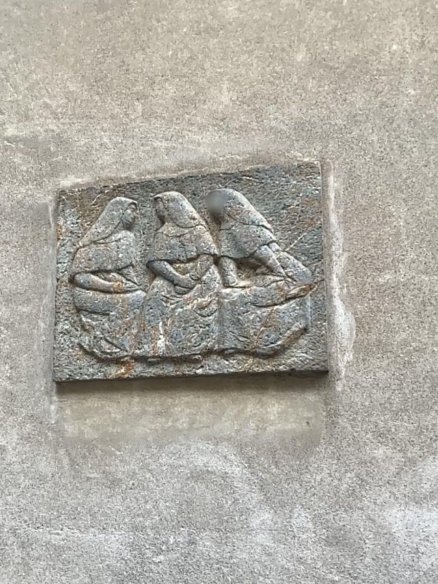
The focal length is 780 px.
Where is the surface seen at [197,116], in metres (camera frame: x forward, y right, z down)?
(2.32, -0.06, -0.52)

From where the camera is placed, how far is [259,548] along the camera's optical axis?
1980mm

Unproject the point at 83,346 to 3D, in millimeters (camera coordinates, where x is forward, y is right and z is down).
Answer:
(2188, -382, 155)

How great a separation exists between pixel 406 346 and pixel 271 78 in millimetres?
868

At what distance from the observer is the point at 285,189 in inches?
86.1

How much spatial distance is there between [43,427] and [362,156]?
1.17 meters

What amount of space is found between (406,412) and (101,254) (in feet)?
3.09

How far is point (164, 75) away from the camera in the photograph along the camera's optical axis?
2375mm

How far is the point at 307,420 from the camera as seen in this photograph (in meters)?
2.04

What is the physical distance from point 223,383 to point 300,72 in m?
0.92

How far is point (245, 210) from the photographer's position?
2183 mm

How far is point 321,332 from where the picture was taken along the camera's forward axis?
6.77 feet

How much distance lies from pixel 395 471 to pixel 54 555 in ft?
3.07

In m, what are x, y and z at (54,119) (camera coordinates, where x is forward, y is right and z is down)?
(2.42, -0.51, -0.53)

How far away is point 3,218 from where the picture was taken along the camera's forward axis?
236 cm

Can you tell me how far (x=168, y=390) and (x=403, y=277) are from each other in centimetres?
69

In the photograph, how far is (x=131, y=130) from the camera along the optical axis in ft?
7.72

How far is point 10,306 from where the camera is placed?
7.50 feet
